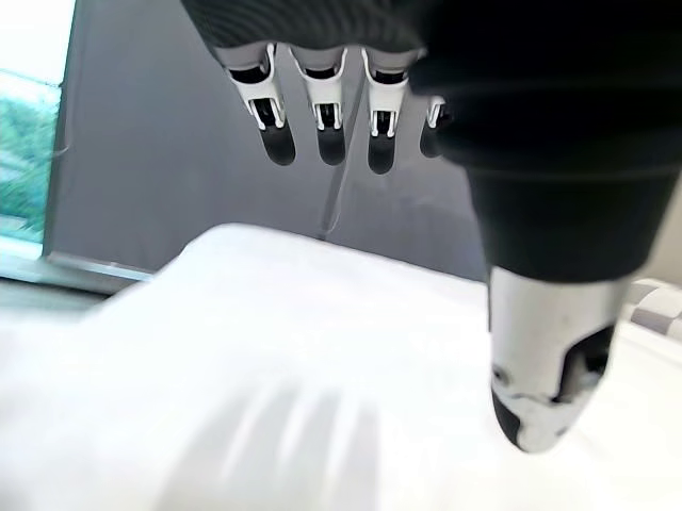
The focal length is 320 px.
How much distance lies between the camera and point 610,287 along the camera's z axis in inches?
2.37

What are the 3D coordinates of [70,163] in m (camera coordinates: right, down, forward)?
(-0.634, -0.232, 0.731)

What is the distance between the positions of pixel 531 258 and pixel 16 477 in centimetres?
22.5

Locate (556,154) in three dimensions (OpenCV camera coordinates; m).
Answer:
(0.031, -0.017, 0.049)

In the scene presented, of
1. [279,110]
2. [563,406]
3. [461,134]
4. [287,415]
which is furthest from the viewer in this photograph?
[287,415]

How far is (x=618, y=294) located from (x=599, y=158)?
0.030 meters

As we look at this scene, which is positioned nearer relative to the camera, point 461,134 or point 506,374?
point 461,134

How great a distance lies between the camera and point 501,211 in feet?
0.196

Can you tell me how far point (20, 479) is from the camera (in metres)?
0.141

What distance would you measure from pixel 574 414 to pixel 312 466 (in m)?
0.154

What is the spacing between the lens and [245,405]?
211 millimetres

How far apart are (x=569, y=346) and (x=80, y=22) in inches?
39.31

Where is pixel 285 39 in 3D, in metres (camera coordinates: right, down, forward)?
(-0.014, -0.049, 0.070)

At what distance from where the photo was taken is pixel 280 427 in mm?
204

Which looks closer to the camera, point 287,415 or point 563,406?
point 563,406

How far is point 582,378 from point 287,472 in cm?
16.7

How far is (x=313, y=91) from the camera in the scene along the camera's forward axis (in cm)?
16.0

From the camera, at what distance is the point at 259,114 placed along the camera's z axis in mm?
153

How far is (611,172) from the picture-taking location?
0.048 meters

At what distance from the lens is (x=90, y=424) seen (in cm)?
17.4

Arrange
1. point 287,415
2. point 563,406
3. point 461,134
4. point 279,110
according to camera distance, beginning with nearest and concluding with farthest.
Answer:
point 461,134 < point 563,406 < point 279,110 < point 287,415

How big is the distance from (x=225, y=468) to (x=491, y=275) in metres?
0.178

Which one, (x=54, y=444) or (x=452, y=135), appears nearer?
(x=452, y=135)
